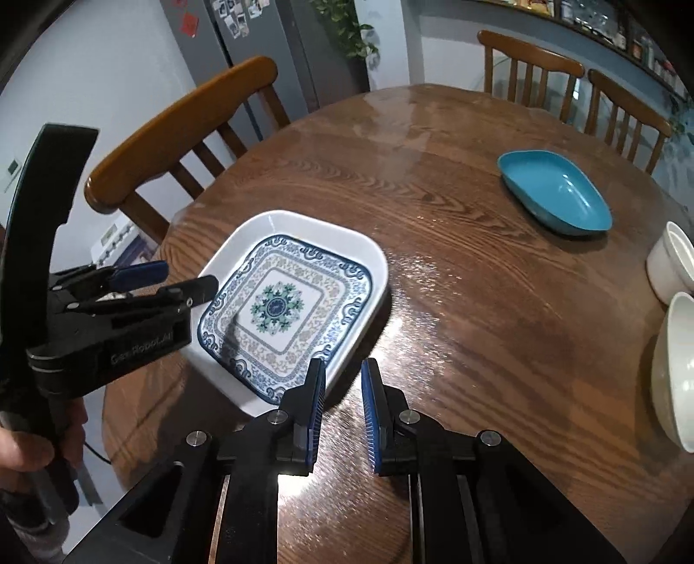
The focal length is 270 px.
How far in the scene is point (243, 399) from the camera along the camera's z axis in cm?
15.9

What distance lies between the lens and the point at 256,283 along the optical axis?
0.703 ft

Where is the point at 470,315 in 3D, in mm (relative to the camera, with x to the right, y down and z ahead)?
(92, 13, 180)

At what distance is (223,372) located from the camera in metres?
0.178

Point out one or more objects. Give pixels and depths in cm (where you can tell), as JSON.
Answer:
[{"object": "white bowl", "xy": [677, 369]}, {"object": "white ramekin", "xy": [672, 256]}, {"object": "teal oval dish", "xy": [555, 191], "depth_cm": 22.3}]

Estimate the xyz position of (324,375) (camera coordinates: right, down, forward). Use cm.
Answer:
(-0.9, 3.5, 11.6)

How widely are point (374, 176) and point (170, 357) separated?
28.0 centimetres

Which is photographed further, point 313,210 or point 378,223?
point 313,210

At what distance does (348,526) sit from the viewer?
0.403 feet

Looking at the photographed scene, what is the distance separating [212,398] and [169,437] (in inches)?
2.38

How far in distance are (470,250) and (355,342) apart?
13.0 cm

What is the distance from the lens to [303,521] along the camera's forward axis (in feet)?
0.419

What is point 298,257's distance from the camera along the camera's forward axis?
0.718 feet

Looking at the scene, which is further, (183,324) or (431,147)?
(431,147)

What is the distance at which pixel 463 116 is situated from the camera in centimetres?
33.3

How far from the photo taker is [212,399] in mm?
179

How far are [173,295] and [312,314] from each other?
9.8 cm

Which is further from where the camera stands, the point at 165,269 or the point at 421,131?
the point at 421,131
